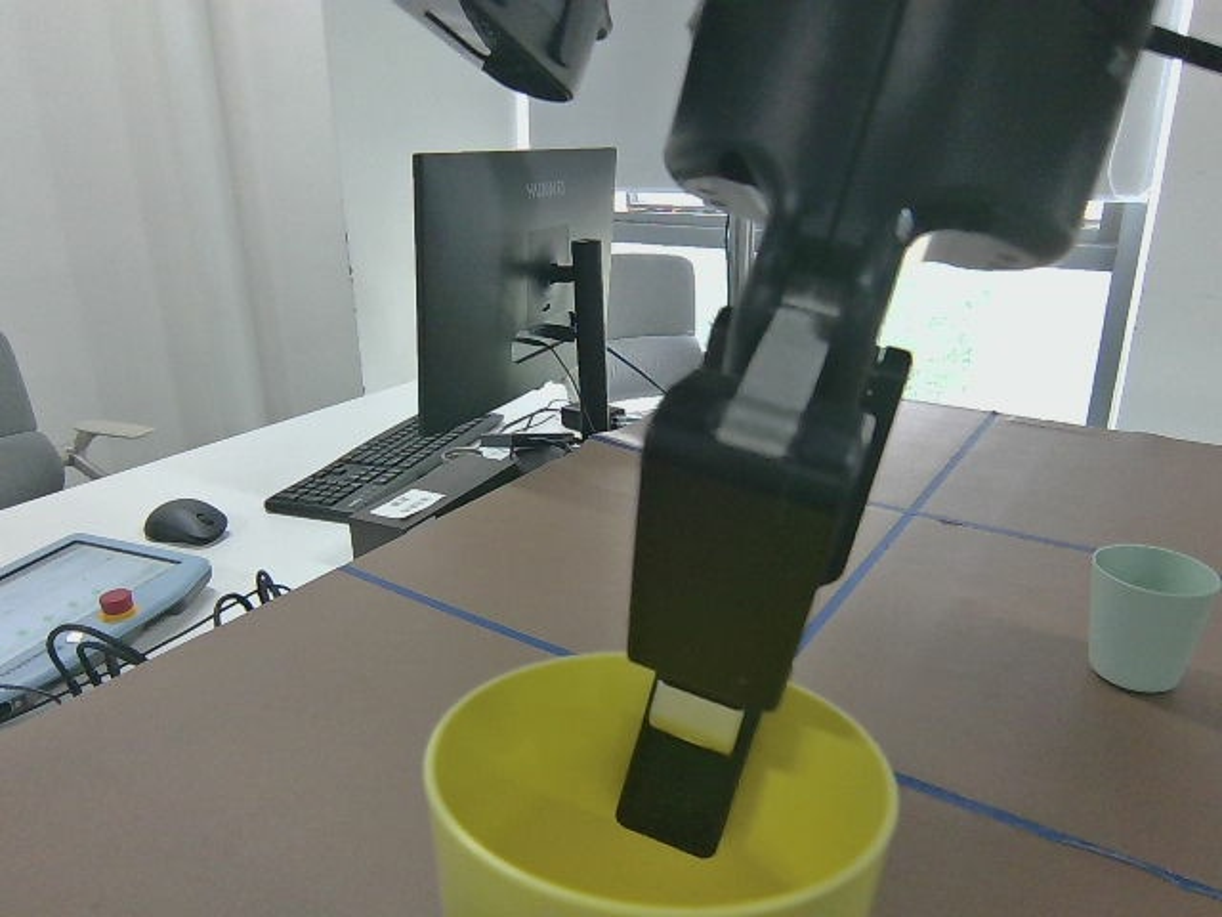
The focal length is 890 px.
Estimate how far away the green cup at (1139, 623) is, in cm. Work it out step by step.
Actual size ≈ 10.1 cm
Edge pixels: (1119, 684), (1164, 548)
Size in the image = √((1164 - 1119)² + (684 - 548)²) = 143 px
Distance from the camera = focal length × actual size / size in the image = 890 × 10.1 / 143 = 62.9 cm
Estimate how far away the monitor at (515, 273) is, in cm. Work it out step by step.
Actual size ≈ 31.6 cm
Edge pixels: (513, 152), (519, 396)
Size in the image = √((519 - 513)² + (396 - 152)²) = 244 px
Distance from the camera = focal length × actual size / size in the image = 890 × 31.6 / 244 = 115.3 cm
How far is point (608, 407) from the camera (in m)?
1.254
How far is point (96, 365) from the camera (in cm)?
247.0
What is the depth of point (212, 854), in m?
0.486
